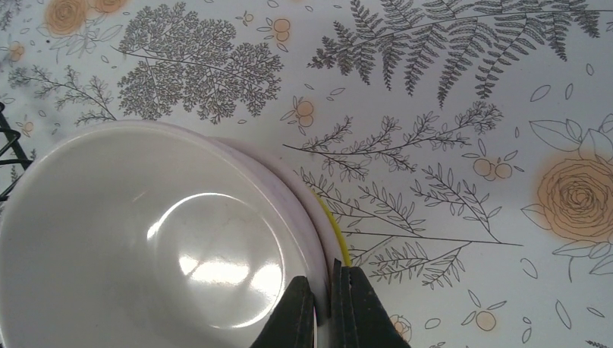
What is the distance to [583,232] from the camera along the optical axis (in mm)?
155

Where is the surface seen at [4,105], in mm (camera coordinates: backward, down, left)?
(-253, -52, 232)

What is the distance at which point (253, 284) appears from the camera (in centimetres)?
13.2

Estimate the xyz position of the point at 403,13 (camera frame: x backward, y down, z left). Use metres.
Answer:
(-0.194, -0.096, -0.059)

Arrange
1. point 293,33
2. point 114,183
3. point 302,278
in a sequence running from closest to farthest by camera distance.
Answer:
point 302,278, point 114,183, point 293,33

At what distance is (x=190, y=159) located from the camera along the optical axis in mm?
121

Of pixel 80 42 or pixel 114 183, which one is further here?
pixel 80 42

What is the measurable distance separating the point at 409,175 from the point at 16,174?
27.7cm

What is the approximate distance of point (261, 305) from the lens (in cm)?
13.2

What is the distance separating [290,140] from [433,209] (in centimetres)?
9.0

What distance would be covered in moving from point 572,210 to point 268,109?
0.173 m

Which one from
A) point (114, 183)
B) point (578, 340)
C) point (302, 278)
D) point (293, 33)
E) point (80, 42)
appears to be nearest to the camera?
point (302, 278)

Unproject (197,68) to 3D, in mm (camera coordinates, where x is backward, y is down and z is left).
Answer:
(-220, -71, 73)

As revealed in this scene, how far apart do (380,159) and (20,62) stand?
0.287 m

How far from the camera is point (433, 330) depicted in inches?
6.42

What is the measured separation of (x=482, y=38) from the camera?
0.595ft

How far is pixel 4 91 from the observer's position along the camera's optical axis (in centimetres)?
25.6

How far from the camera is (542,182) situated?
16.3cm

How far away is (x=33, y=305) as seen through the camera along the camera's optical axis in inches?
4.47

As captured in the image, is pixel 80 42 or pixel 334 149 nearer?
pixel 334 149

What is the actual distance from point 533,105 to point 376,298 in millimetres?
158

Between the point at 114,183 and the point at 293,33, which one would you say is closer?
the point at 114,183

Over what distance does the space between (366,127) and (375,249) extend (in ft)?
0.227
